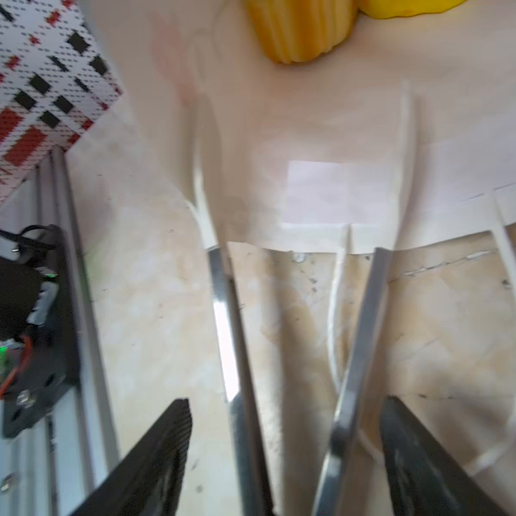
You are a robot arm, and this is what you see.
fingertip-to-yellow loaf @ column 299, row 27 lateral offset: Right: 16mm
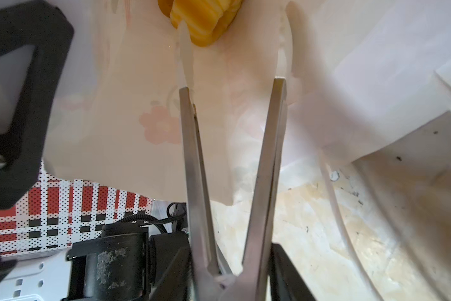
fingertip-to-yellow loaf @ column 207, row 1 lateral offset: Left: 18mm
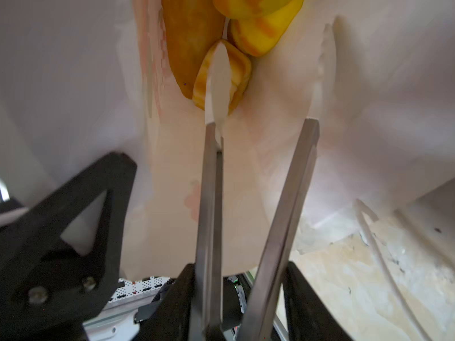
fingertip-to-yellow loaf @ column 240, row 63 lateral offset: Right: 6mm
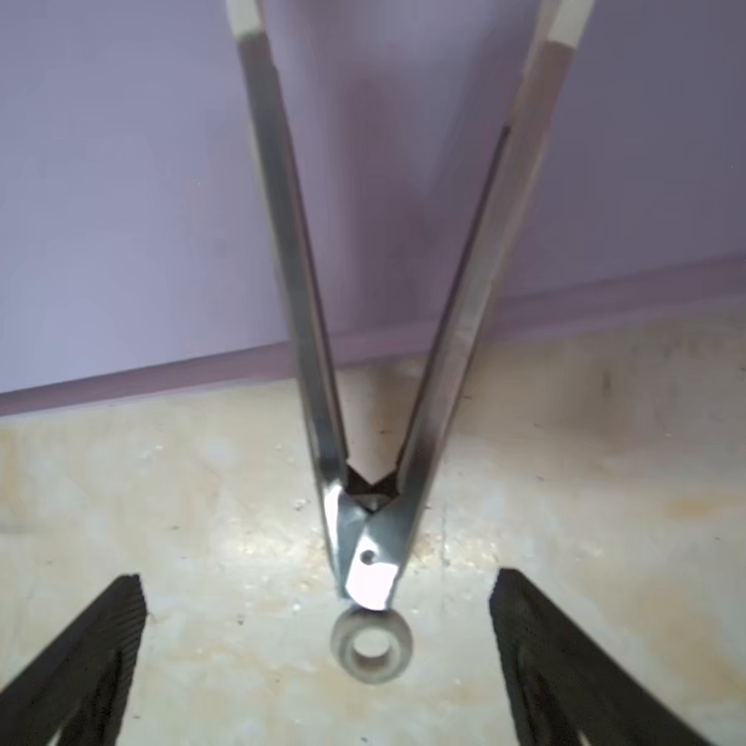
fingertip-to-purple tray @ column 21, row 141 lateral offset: Left: 113mm
